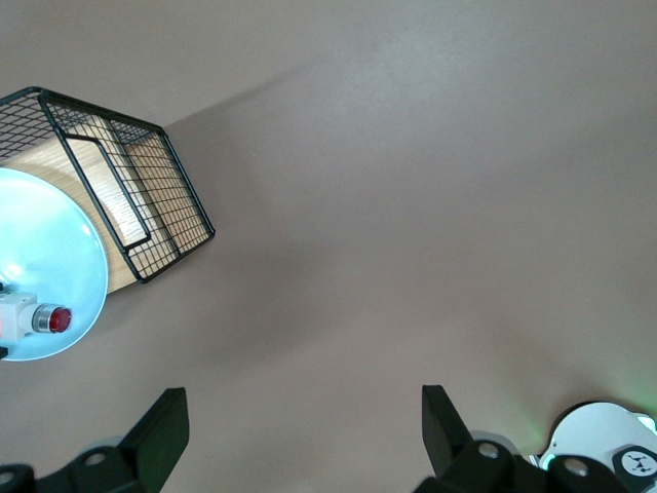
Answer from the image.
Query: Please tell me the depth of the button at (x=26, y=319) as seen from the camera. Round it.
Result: approximately 37 centimeters
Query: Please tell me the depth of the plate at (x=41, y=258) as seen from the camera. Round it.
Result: approximately 38 centimeters
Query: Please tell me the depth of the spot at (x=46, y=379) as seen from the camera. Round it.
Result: approximately 58 centimeters
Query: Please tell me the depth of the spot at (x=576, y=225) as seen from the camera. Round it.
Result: approximately 57 centimeters
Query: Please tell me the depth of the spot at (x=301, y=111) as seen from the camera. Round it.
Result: approximately 52 centimeters
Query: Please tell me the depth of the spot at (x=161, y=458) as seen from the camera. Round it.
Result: approximately 13 centimeters
